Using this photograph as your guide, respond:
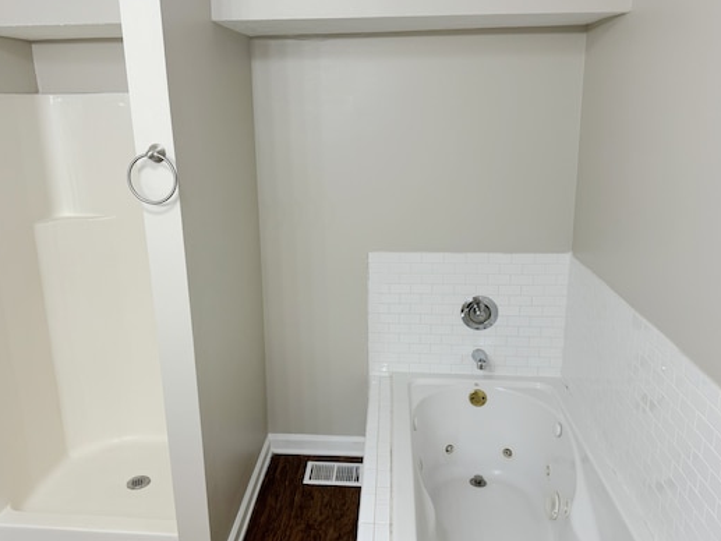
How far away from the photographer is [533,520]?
2.26 metres

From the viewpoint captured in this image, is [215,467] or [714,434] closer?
[714,434]

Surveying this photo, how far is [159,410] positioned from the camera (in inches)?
108

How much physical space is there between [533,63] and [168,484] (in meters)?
2.27

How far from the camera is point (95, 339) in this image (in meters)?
2.61

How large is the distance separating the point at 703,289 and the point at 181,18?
1506 millimetres

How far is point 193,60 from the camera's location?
1755mm

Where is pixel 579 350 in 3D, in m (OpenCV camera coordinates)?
(0.84, 0.31, 2.35)

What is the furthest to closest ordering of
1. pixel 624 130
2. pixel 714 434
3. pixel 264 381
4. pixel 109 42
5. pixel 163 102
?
pixel 264 381 > pixel 109 42 > pixel 624 130 > pixel 163 102 > pixel 714 434

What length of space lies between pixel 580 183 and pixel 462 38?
73 centimetres

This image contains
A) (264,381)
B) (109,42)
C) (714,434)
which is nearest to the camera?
(714,434)

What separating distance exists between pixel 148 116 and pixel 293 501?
1.69m

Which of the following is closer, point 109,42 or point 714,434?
point 714,434

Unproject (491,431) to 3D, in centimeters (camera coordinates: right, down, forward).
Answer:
(55, 68, 255)

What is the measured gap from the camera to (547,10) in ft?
6.32

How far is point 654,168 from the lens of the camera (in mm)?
1637

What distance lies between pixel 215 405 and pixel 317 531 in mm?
734

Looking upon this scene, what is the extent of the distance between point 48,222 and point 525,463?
7.32 feet

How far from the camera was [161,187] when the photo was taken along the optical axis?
164 centimetres

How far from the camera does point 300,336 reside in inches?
107

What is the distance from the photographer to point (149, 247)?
1.69 meters

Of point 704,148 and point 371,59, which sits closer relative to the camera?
point 704,148

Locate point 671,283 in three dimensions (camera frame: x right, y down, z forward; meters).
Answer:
(0.77, 0.03, 1.52)
